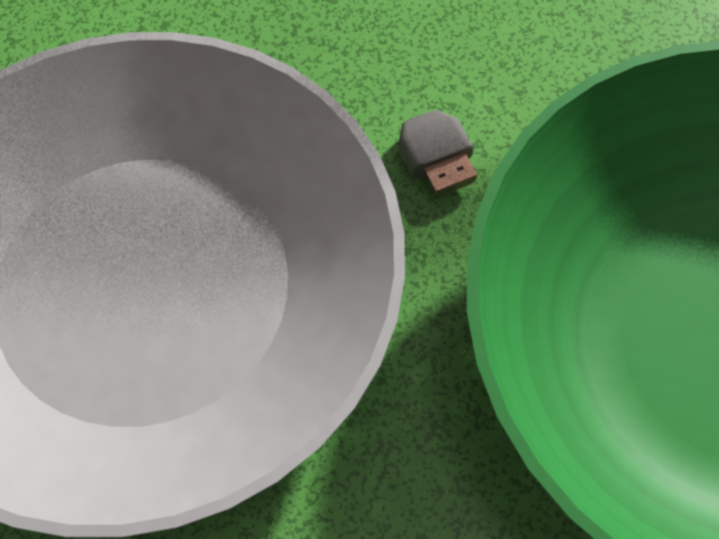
| the plug at <438, 151> distance to camera (centimeters) | 31.1 |
| range the plug at <438, 151> to the spot at <468, 204> (centimeters) | 1.9 |
| the plate at <180, 279> range from camera (centimeters) | 29.9 |
| lens-to-spot at <468, 204> distance (centimeters) | 31.4 |
| depth at the spot at <277, 224> (centimeters) | 30.6 |
| distance from the plate at <180, 279> to the spot at <301, 232> (centimeters) | 3.8 |
| closer one (the spot at <301, 232>, the spot at <554, 459>) | spot at <554, 459> |
